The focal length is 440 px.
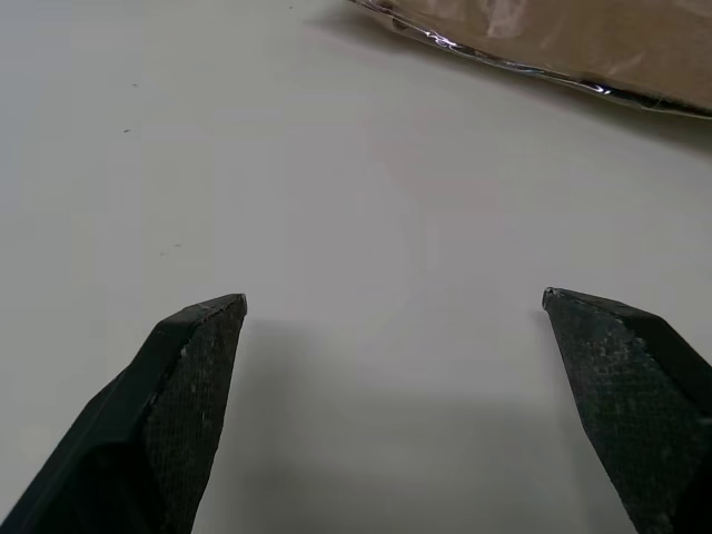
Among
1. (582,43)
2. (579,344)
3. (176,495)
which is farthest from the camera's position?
(582,43)

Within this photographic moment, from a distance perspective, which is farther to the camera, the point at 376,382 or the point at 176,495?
the point at 376,382

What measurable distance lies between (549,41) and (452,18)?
0.043 metres

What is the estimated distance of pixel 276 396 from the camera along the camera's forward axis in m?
0.103

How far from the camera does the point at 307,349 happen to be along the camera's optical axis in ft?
0.367

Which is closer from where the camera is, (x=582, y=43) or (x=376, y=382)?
(x=376, y=382)

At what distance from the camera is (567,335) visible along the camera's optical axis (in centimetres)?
9.1

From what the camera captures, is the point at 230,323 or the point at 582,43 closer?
the point at 230,323

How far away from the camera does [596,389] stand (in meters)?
0.080

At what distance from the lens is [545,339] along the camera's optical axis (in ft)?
0.342

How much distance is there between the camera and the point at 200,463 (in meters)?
0.074

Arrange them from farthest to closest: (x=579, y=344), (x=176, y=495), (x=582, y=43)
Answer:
1. (x=582, y=43)
2. (x=579, y=344)
3. (x=176, y=495)

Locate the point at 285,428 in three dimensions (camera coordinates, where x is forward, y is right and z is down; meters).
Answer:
(0.098, -0.015, 0.036)

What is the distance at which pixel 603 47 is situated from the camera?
0.533ft

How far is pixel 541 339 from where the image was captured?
104 millimetres

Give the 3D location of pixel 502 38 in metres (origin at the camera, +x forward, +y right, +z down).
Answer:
(0.181, 0.063, -0.095)

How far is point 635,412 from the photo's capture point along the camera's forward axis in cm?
6.9

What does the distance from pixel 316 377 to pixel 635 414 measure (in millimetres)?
66

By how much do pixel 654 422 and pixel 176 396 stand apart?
0.072 meters

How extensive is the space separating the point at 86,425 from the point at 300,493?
4.6cm

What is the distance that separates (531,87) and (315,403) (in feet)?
0.578

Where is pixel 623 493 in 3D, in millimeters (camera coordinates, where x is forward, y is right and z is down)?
(71, 45, 38)
